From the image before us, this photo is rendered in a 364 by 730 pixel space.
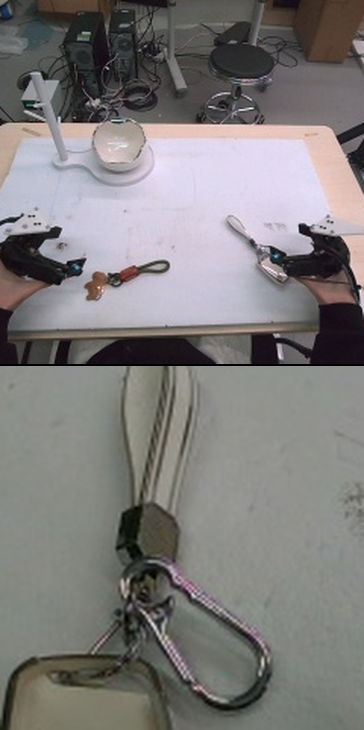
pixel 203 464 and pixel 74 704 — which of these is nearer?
pixel 74 704

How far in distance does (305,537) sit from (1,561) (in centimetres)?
9.1

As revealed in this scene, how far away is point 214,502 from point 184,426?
0.085ft

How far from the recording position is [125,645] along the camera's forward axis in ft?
0.484

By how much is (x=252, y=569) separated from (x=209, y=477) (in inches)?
1.49

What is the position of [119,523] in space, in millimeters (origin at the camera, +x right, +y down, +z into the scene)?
(-17, -7, 163)

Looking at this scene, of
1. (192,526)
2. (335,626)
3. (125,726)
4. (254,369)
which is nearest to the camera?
(125,726)

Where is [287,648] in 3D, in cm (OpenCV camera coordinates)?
(2.7, 2.6, 15.4)

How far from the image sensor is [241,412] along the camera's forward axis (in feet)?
0.675

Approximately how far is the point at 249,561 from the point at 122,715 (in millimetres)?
59

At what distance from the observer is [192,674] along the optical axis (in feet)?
0.495

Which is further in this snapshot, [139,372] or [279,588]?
[139,372]

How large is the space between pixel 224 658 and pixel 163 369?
3.82 inches

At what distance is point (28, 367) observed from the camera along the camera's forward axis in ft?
0.756

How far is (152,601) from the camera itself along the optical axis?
15.2cm

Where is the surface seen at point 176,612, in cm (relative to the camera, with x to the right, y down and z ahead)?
(-0.1, 1.7, 16.2)

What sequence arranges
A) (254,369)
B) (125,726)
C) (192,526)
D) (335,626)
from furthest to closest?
(254,369) → (192,526) → (335,626) → (125,726)

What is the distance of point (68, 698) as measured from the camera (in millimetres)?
138

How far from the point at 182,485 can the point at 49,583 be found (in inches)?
2.04

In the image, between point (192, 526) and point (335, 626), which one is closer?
point (335, 626)

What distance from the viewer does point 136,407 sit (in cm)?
19.2

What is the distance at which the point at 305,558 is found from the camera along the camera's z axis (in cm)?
16.9

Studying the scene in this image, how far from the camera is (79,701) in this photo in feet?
0.450
